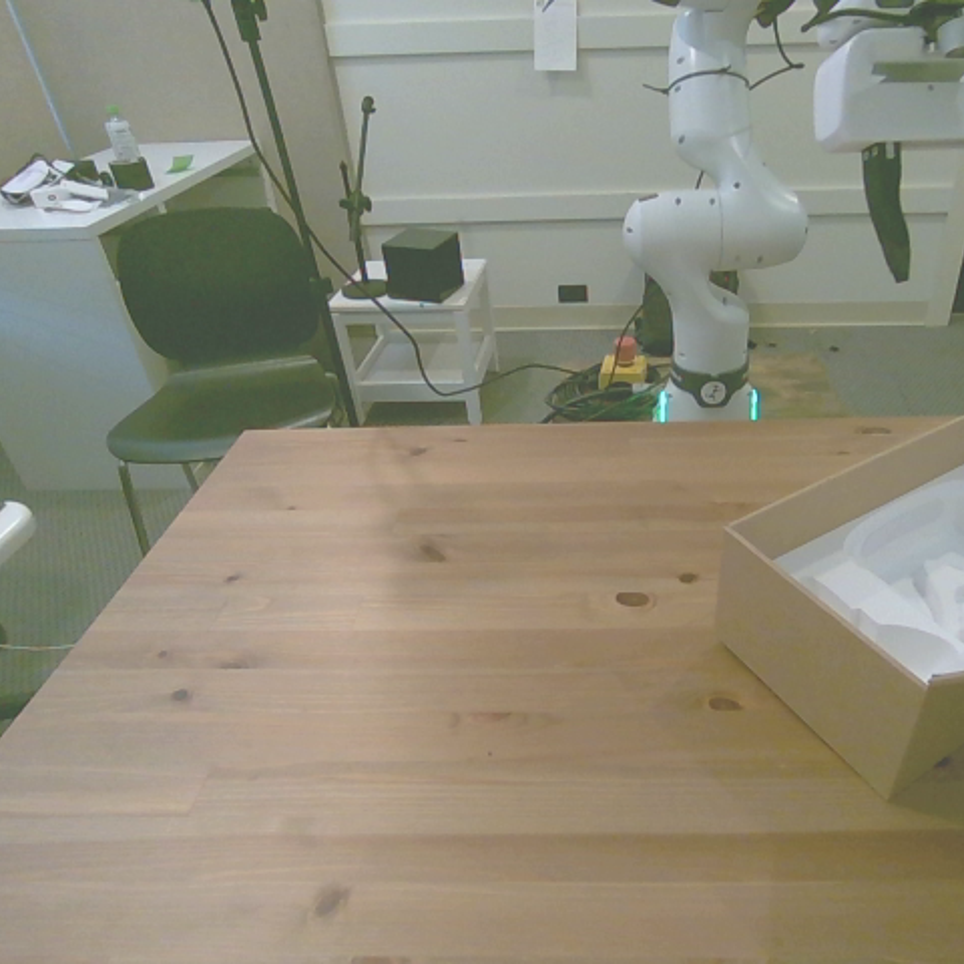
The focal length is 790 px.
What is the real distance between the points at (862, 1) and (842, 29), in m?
0.025
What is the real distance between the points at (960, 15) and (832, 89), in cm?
10.0
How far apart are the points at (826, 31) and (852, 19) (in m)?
0.034
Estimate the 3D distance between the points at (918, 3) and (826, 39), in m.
0.066
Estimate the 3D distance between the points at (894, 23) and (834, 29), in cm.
4.2
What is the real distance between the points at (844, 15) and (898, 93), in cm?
6.7
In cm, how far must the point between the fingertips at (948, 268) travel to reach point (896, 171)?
8.8
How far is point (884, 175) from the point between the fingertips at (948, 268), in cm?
9.2
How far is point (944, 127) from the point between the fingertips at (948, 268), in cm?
10.2
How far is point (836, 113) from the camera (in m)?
0.564
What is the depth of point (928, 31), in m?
0.571
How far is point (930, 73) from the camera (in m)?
0.577
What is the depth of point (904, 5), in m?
0.549
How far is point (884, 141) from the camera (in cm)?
58.1
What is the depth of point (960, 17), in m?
0.560
